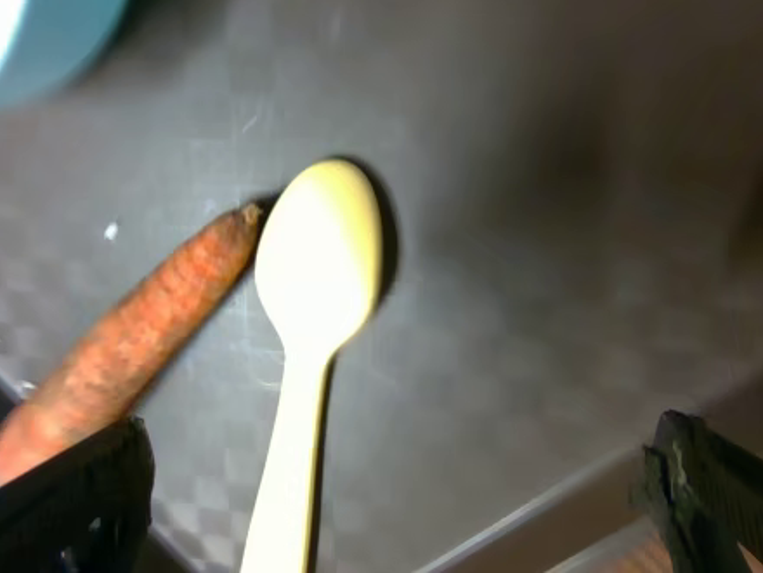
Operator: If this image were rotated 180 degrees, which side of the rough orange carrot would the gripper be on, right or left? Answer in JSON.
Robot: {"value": "left"}
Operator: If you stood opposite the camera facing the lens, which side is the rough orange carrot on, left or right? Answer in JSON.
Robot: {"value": "right"}
